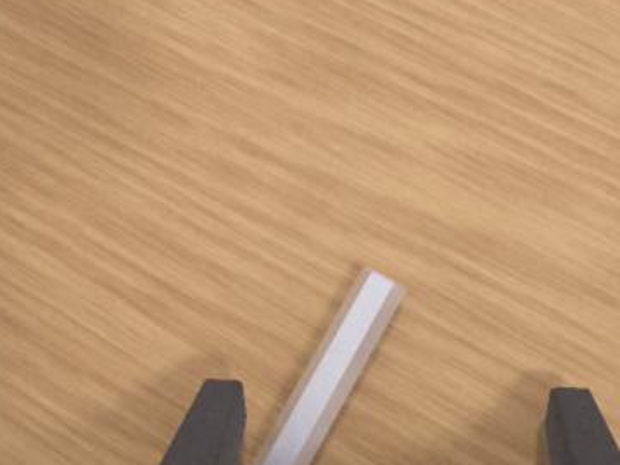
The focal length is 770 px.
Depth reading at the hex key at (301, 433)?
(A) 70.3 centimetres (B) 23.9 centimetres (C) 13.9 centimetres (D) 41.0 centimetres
(C) 13.9 centimetres
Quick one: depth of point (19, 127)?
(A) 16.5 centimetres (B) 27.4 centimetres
(A) 16.5 centimetres
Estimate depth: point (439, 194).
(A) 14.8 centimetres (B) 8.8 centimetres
(A) 14.8 centimetres
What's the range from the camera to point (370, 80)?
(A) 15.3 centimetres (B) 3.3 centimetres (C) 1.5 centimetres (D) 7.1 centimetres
(A) 15.3 centimetres
